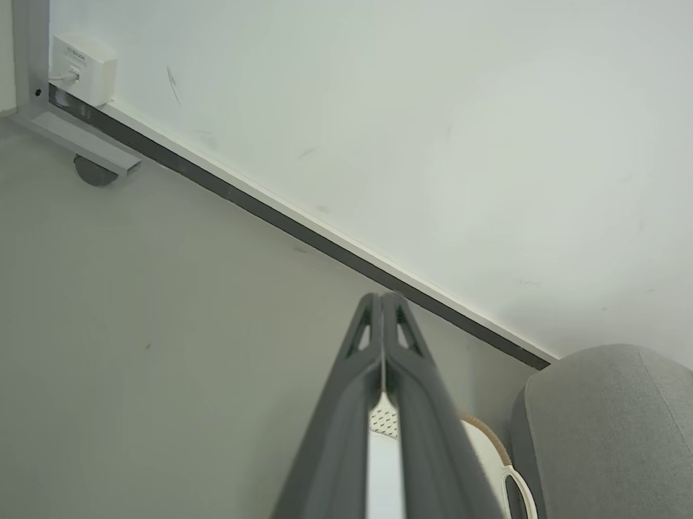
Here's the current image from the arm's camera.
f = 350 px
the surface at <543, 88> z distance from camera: 56 centimetres
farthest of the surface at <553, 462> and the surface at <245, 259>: the surface at <245, 259>
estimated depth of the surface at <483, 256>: 76 centimetres
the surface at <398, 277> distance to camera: 82 centimetres
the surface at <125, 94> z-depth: 70 centimetres
